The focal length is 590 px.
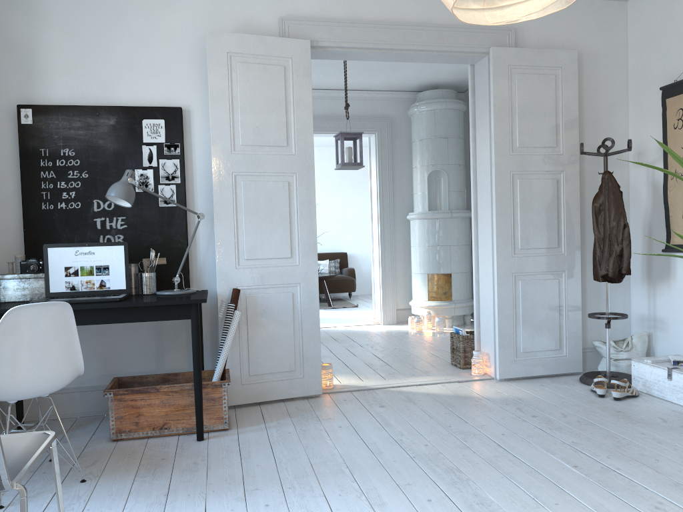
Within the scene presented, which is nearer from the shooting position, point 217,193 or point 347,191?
point 217,193

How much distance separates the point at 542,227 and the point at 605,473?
2.07m

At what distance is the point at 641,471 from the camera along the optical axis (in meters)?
2.54

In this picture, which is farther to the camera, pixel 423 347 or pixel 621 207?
pixel 423 347

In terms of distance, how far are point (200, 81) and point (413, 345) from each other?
3207 millimetres

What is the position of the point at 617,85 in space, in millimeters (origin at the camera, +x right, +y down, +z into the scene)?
(2055, -1356, 4406)

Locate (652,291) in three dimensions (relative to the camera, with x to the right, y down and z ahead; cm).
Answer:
(224, 18, 426)

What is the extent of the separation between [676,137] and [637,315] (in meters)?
1.31

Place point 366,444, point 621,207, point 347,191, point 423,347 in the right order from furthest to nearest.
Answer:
point 347,191 → point 423,347 → point 621,207 → point 366,444

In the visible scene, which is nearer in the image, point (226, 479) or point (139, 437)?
point (226, 479)

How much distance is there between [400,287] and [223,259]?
390cm

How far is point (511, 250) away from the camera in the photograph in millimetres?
4182

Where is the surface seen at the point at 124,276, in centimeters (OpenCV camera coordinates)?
(-123, 5, 336)

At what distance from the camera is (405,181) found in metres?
7.25

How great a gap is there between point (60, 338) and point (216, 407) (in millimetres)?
1019

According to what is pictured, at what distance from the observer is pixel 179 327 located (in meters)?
3.81

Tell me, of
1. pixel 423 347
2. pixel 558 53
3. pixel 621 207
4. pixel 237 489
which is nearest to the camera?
pixel 237 489

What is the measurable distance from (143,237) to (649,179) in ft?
11.5

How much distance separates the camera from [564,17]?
4298mm

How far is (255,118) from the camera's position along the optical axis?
373 cm

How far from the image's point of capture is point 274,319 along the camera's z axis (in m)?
3.81

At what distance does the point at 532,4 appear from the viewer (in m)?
1.55

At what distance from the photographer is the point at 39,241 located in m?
3.56
